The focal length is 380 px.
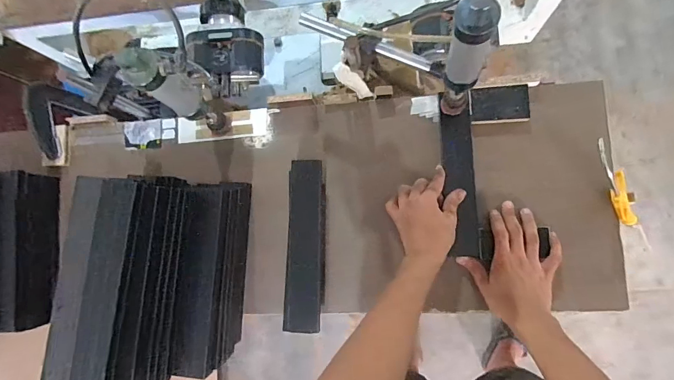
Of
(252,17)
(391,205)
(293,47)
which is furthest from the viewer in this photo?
(252,17)

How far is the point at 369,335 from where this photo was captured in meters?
0.444

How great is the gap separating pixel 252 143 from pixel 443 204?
0.374 meters

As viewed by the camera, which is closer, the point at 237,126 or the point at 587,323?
the point at 237,126

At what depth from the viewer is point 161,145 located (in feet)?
2.434

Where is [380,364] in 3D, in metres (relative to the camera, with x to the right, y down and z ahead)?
(0.049, 0.199, 0.428)

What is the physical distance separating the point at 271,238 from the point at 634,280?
4.593ft

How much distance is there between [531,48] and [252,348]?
66.00 inches

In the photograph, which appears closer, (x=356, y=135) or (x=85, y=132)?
(x=356, y=135)

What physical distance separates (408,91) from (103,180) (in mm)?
666

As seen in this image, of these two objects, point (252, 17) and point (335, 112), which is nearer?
point (335, 112)

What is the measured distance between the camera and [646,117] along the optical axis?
1440mm

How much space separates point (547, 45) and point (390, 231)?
1.284 m

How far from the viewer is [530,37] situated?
3.292 feet

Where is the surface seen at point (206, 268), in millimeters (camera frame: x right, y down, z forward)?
(-201, 121, 580)

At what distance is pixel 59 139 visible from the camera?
787 mm

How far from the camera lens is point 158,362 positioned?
537mm

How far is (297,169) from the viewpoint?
0.647 metres

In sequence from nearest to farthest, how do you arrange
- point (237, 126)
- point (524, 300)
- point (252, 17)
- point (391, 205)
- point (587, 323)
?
point (524, 300) < point (391, 205) < point (237, 126) < point (252, 17) < point (587, 323)

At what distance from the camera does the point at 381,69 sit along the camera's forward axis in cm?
86.2

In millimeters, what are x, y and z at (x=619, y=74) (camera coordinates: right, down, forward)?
(1102, -451, 1468)

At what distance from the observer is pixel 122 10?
88.4cm

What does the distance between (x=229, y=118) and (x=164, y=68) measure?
24.5 cm
